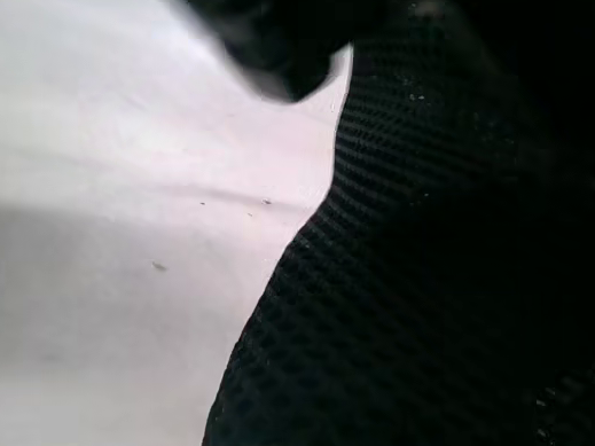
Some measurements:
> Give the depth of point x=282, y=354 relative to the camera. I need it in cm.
6.6 cm.
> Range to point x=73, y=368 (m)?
0.131 m.
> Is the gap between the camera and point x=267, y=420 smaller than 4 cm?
No.
